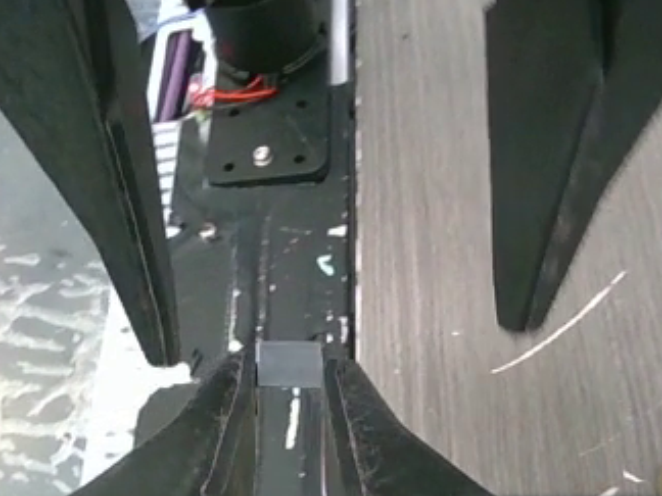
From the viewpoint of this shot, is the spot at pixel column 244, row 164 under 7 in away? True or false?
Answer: False.
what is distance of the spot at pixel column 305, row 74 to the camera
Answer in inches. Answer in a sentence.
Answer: The camera sees the spot at pixel column 305, row 74 at a depth of 18.8 in.
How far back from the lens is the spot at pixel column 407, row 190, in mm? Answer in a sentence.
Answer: The range from the camera to the spot at pixel column 407, row 190 is 429 mm.
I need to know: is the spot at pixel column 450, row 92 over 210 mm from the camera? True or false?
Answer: True.
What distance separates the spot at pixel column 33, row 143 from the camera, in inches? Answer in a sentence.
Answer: In camera coordinates, the spot at pixel column 33, row 143 has a depth of 4.6 in.
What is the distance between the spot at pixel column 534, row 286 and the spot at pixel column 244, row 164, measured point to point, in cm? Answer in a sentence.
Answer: The distance from the spot at pixel column 534, row 286 to the spot at pixel column 244, row 164 is 31.2 cm.
